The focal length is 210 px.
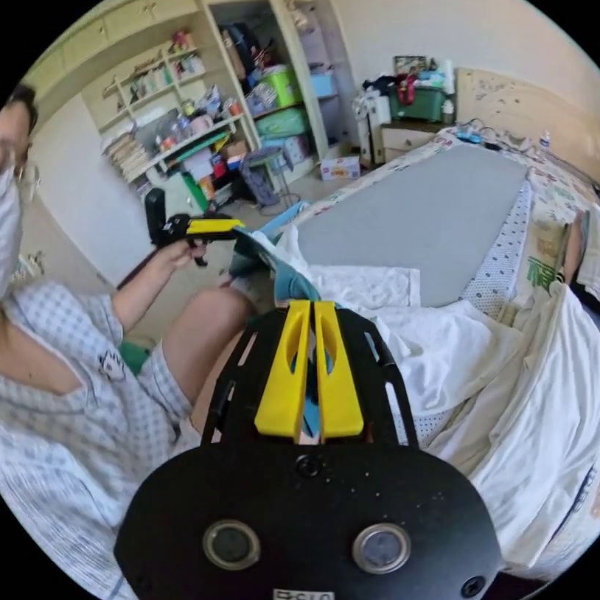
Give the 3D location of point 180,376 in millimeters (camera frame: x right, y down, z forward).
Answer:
(-245, 152, 374)

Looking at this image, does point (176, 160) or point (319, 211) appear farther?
point (176, 160)

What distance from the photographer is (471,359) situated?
0.885 ft

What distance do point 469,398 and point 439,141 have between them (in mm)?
1667

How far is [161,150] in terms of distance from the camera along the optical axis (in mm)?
1584

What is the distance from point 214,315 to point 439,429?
0.447 metres

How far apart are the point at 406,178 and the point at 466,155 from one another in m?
0.640

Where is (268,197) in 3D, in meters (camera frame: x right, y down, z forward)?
(-0.341, -1.088, 2.080)

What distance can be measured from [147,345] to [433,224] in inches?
75.07

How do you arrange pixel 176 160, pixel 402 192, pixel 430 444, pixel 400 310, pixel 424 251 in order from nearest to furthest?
pixel 430 444, pixel 400 310, pixel 424 251, pixel 402 192, pixel 176 160

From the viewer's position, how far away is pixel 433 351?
0.901 ft

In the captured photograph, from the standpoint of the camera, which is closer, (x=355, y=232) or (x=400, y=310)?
(x=400, y=310)

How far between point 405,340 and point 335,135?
11.191 ft

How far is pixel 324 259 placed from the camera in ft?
1.699

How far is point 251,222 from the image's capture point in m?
2.040

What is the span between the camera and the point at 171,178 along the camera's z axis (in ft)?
5.521

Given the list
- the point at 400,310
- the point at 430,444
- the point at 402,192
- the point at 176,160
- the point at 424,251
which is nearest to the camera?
the point at 430,444

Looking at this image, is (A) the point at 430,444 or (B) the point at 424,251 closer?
(A) the point at 430,444

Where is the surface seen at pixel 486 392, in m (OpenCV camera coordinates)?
(0.289, 0.142, 0.226)

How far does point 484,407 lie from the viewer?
0.214m

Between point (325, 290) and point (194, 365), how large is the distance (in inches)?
12.23

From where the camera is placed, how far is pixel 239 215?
224.4cm

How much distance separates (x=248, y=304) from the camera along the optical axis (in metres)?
0.439
